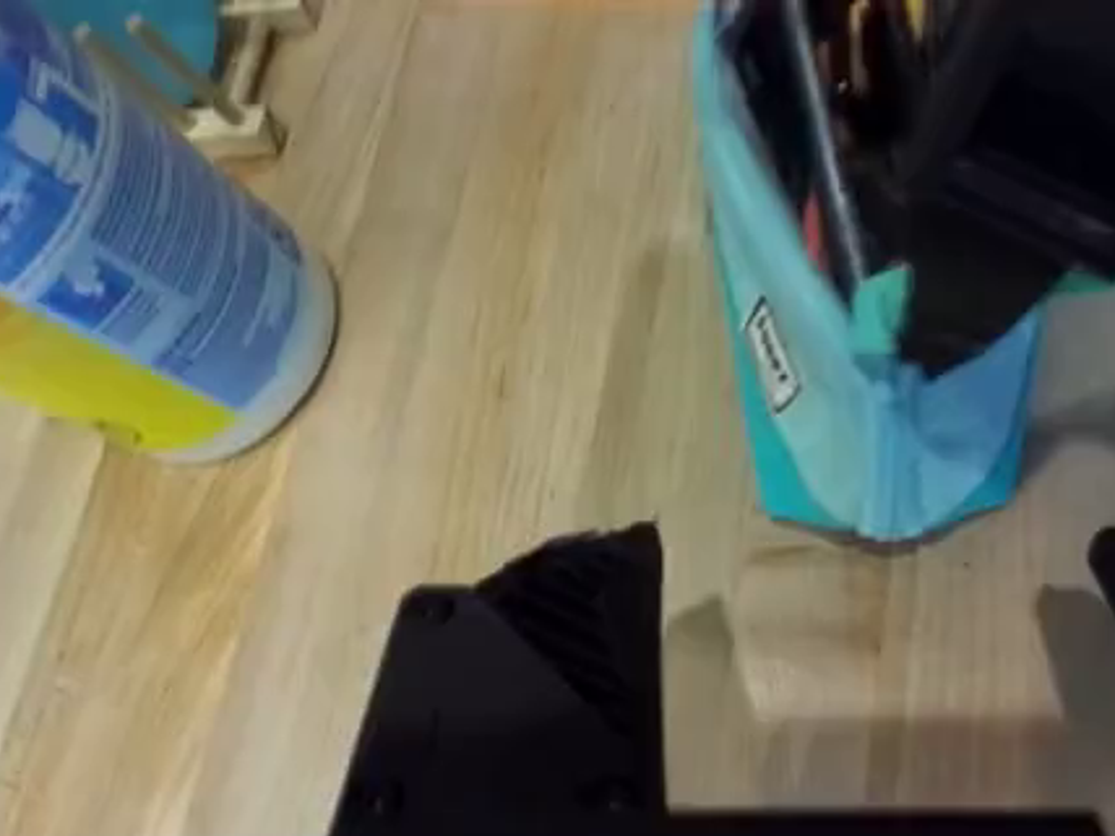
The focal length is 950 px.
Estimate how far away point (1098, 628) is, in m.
0.275
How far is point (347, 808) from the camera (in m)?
0.127
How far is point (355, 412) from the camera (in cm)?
36.4
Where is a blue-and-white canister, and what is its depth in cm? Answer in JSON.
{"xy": [61, 222], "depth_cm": 26.0}
